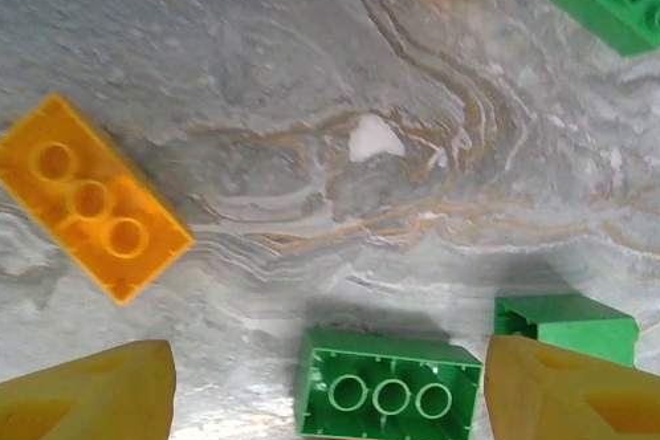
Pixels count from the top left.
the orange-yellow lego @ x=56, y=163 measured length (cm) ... 6.3
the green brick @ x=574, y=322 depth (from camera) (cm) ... 18.2
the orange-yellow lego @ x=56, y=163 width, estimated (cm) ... 3.2
